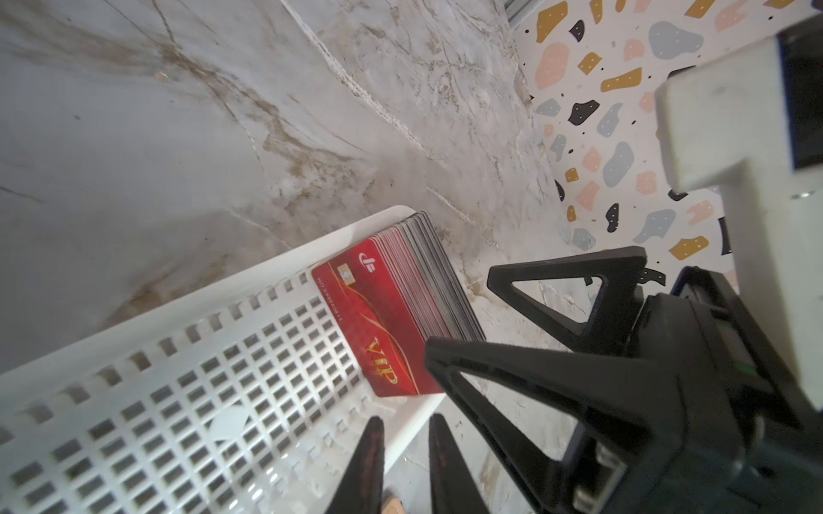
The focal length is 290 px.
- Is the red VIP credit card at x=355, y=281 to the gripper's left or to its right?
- Left.
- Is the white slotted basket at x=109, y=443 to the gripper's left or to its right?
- Left.
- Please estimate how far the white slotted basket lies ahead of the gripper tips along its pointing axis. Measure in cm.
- 0.7 cm.
